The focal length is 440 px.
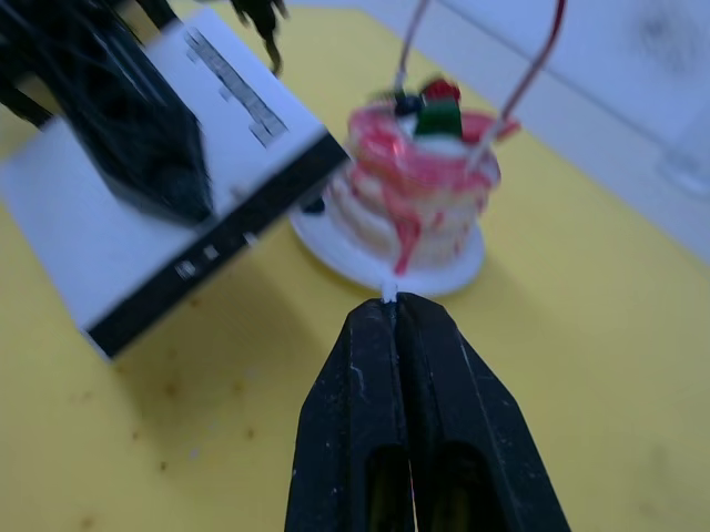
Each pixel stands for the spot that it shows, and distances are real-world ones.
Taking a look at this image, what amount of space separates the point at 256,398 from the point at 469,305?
0.447 ft

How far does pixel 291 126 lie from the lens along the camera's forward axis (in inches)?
4.49

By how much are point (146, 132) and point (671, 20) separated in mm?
720

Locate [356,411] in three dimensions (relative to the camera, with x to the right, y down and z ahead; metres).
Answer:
(0.000, 0.021, 0.061)

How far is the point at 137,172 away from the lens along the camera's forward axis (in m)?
0.11

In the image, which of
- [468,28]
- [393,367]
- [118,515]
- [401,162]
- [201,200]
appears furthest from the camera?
[468,28]

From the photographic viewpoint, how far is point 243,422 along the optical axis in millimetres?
165

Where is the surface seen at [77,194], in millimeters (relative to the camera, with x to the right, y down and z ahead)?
(-77, -19, 120)

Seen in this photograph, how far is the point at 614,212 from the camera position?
1.291ft

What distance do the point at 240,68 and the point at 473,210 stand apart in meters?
0.14

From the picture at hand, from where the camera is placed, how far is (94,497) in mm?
136

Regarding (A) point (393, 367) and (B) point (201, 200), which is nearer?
(A) point (393, 367)

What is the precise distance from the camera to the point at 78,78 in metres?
0.11

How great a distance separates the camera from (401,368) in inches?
3.03

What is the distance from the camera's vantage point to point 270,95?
11.7 centimetres

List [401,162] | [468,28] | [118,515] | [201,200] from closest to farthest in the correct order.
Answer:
[201,200]
[118,515]
[401,162]
[468,28]

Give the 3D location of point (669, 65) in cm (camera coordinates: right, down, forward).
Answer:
(42.9, -27.0, 58.3)

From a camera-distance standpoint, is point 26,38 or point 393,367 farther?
point 26,38

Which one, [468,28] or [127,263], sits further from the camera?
[468,28]

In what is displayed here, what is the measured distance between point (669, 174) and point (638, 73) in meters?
0.18

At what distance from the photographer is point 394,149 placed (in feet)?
0.66

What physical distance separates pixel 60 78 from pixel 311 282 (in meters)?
0.14

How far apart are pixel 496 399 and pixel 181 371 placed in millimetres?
139
